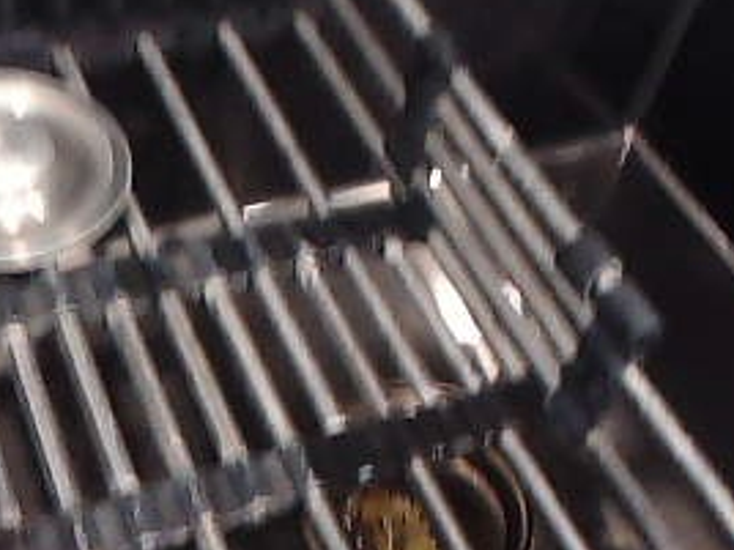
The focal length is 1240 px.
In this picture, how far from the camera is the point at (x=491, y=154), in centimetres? 37.9
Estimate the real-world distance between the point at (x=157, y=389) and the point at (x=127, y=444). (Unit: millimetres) 19
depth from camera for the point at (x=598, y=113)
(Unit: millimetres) 662
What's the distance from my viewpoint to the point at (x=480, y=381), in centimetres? 38.8
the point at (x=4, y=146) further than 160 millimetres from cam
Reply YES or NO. YES
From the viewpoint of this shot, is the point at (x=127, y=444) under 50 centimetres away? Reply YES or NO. YES
